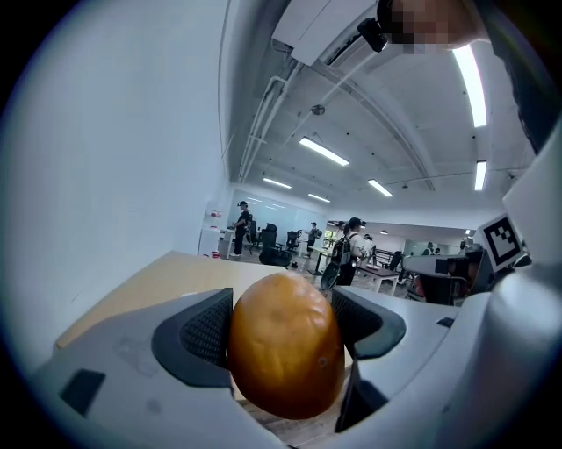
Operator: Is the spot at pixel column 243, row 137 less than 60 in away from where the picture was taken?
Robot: no
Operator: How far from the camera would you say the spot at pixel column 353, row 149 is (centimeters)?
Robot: 299.9 cm
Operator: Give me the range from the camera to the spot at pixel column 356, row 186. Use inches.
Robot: 190.8 in
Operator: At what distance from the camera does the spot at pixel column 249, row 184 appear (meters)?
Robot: 4.878 m
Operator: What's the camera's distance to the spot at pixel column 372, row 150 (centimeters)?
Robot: 273.7 cm
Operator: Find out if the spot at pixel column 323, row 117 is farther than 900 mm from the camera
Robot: yes
